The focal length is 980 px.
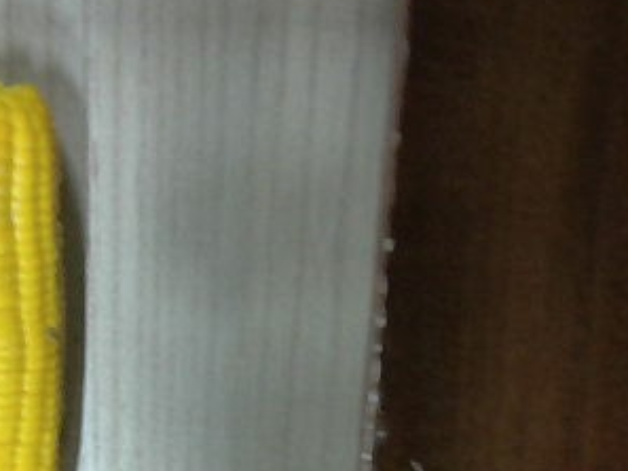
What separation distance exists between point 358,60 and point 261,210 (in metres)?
0.054

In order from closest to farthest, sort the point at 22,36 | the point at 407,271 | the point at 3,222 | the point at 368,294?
the point at 407,271 → the point at 3,222 → the point at 22,36 → the point at 368,294

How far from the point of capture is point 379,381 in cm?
23.3

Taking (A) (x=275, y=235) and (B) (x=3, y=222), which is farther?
(A) (x=275, y=235)

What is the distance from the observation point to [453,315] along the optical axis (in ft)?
0.764

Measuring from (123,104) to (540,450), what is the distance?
0.159m

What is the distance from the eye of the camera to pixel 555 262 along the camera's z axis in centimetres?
23.4

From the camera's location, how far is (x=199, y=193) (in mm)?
309

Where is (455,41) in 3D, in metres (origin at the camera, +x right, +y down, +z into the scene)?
(0.030, -0.042, 0.224)

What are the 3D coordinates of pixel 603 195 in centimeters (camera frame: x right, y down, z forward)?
(6.5, -0.9, 23.4)

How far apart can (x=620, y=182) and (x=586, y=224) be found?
1.2 cm

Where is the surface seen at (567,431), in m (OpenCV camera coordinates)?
(0.060, 0.047, 0.241)

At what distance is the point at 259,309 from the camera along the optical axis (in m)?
0.316

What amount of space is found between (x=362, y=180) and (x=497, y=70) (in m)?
0.092

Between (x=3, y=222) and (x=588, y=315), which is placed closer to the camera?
(x=588, y=315)

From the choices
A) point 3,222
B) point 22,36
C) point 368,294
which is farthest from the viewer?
point 368,294

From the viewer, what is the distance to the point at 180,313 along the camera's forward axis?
1.029 feet

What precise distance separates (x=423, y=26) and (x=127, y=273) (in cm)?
13.4

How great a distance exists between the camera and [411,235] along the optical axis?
229mm

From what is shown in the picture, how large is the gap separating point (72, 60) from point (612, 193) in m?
0.162

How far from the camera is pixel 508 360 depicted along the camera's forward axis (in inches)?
9.30

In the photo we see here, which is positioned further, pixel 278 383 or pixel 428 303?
pixel 278 383

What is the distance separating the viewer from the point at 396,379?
23.3 centimetres
